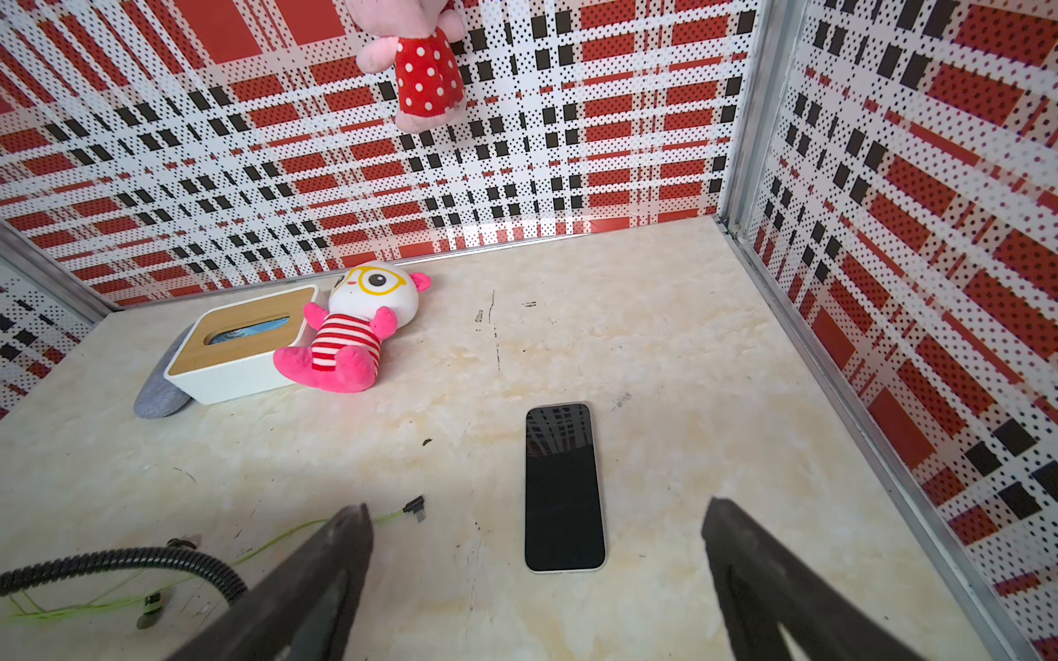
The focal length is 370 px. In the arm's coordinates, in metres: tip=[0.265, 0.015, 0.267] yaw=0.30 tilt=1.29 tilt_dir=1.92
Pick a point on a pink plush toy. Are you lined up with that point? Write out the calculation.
Pink plush toy: pixel (372, 304)
Going straight down, the gripper lands: below the image
Gap right in the image ≈ -0.239 m
Gap up in the image ≈ 0.329 m
Image right, in the arm's axes = (cos(yaw), sin(yaw)) = (cos(0.30), sin(0.30)) = (0.955, 0.296)
Image up, in the arm's axes = (-sin(yaw), cos(yaw)) = (-0.296, 0.955)
Move = gap right · image right + gap up · image up = -0.239 · (0.955, 0.296) + 0.329 · (-0.296, 0.955) = (-0.326, 0.243) m
New position = tip + move = (0.265, 0.015) + (-0.326, 0.243) = (-0.061, 0.258) m
Distance to move = √((-0.326)² + 0.243²) = 0.407 m
Lined up (within 0.02 m)? 0.407 ≥ 0.02, so no
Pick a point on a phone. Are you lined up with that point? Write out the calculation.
Phone: pixel (563, 505)
Going straight down, the gripper lands: below the image
Gap right in the image ≈ -0.010 m
Gap up in the image ≈ 0.109 m
Image right, in the arm's axes = (cos(yaw), sin(yaw)) = (cos(0.30), sin(0.30)) = (0.955, 0.296)
Image up, in the arm's axes = (-sin(yaw), cos(yaw)) = (-0.296, 0.955)
Move = gap right · image right + gap up · image up = -0.010 · (0.955, 0.296) + 0.109 · (-0.296, 0.955) = (-0.042, 0.101) m
New position = tip + move = (0.265, 0.015) + (-0.042, 0.101) = (0.223, 0.116) m
Distance to move = √((-0.042)² + 0.101²) = 0.109 m
Lined up (within 0.02 m)? 0.109 ≥ 0.02, so no
